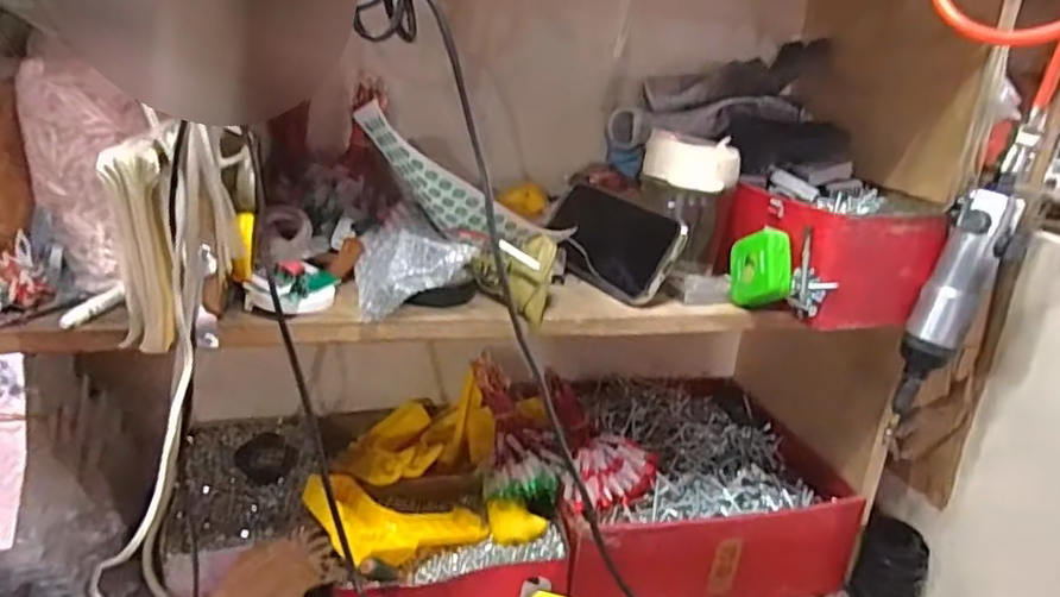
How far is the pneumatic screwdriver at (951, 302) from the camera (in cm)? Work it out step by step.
Edge pixels: (998, 191), (900, 417)
Physical size across the line of sight ≈ 19.2 cm
Size in pixels = √((998 − 900)² + (417 − 191)²) = 246 px
Focal length ≈ 710 px
Depth = focal length × physical size / size in pixels = 710 × 19.2 / 246 = 55.4 cm
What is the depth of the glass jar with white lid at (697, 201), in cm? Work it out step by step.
Edge pixels: (690, 136), (690, 272)
Physical size across the line of sight ≈ 12.0 cm
Size in pixels = 272 − 136 = 136 px
Depth = focal length × physical size / size in pixels = 710 × 12.0 / 136 = 62.6 cm
